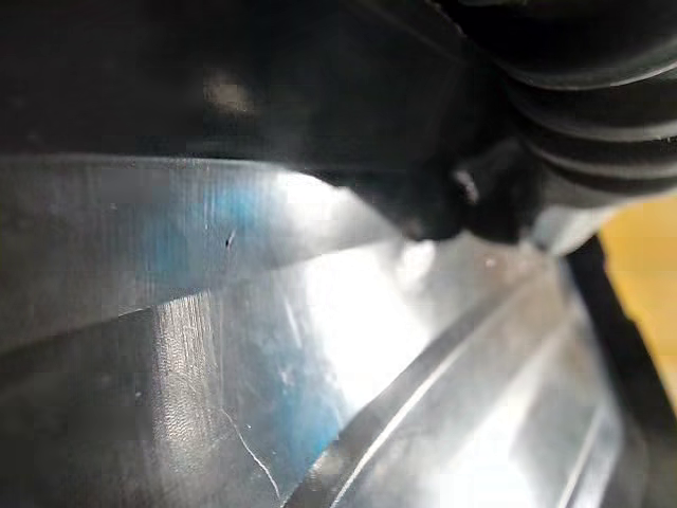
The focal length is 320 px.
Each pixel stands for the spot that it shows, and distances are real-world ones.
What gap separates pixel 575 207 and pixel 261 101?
0.343ft

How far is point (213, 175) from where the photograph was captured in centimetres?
6.4

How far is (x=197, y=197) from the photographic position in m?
0.062

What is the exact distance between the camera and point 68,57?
44 millimetres

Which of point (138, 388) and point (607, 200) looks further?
point (607, 200)

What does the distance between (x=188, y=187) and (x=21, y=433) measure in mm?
43

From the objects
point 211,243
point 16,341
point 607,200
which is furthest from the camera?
point 607,200

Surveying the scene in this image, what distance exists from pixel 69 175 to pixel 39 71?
0.014 metres

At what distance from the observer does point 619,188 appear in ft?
0.258

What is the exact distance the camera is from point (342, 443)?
0.074m

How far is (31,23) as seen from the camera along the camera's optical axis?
40 millimetres

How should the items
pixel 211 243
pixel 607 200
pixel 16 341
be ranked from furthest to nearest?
1. pixel 607 200
2. pixel 211 243
3. pixel 16 341

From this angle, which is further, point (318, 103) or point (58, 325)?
point (318, 103)

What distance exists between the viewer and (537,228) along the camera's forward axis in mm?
136

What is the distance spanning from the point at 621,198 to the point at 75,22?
112 millimetres

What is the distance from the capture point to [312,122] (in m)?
0.072

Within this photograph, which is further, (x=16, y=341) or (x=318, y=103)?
(x=318, y=103)

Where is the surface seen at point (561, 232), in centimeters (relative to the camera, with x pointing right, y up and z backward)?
(8.1, 1.3, -12.2)

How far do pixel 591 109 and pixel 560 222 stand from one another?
6.8 centimetres

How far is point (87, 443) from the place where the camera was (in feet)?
0.174

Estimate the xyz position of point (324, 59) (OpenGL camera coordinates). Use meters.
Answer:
(-0.005, 0.042, -0.066)

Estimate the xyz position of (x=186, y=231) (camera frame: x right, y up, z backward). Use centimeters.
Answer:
(-3.0, 0.6, -6.0)
